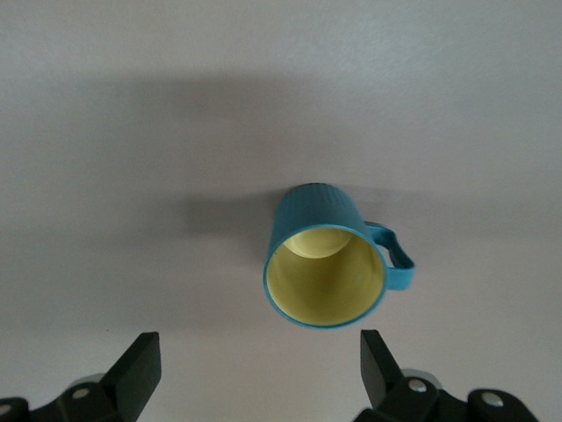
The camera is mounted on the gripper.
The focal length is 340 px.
Query: Which way should the end effector shift to line up with the cup, left or right? Reply in plain English.
Result: Should be right.
Query: How far ahead of the fingertips is the cup, measured along the gripper's pointing direction? [meters] Reply in plain English.
Result: 0.130 metres ahead.
